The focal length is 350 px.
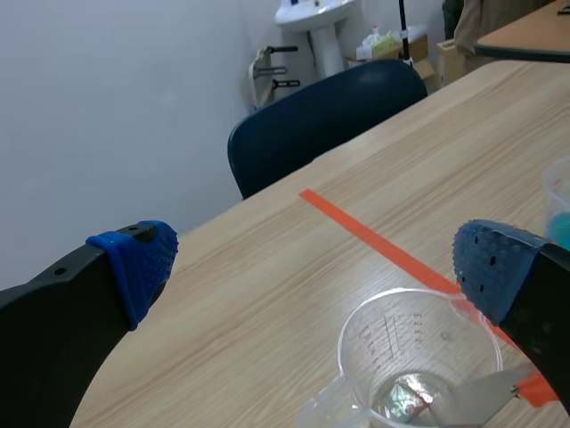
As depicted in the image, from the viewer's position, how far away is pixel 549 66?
631mm

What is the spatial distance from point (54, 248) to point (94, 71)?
2.623 ft

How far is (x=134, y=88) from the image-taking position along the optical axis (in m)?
1.634

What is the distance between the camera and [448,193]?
1.454 feet

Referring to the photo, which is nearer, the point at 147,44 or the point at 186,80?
the point at 147,44

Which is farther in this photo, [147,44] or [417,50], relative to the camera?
[417,50]

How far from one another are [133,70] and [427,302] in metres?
1.775

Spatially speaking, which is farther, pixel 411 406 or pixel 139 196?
pixel 139 196

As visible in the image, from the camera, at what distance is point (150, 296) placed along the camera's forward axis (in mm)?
101

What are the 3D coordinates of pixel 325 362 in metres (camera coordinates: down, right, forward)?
(0.128, 0.034, 0.317)

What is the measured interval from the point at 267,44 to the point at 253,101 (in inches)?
16.69

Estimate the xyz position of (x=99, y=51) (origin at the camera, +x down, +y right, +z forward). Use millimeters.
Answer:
(-743, -822, 1512)

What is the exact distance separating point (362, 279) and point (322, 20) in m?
2.317

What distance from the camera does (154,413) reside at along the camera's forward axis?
326 millimetres

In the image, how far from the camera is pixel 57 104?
1.433 metres

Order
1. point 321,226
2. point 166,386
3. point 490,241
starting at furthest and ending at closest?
point 321,226 > point 166,386 > point 490,241

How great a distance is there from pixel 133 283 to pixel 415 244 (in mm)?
353

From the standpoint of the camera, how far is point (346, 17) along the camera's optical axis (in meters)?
2.269

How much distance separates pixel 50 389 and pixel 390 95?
722 mm

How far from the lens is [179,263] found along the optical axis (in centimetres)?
49.1

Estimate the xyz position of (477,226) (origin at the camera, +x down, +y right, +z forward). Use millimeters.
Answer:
(2, 52, 94)

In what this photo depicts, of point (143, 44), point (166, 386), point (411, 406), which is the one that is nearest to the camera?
point (411, 406)

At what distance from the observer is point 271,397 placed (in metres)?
0.306
